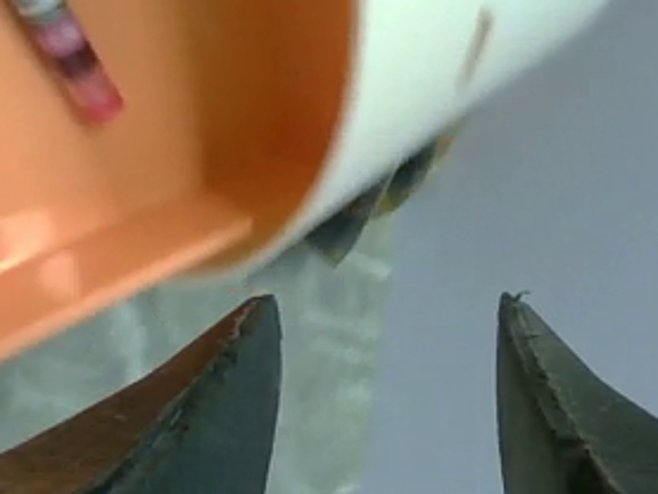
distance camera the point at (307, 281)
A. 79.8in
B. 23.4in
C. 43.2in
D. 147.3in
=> B
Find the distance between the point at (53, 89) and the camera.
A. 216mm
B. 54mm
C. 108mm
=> A
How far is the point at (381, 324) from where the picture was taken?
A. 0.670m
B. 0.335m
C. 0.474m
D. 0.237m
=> A
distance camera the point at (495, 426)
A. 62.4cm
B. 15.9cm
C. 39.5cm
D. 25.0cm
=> A
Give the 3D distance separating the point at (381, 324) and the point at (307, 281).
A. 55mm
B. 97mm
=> B
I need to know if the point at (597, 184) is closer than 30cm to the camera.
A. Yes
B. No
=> B
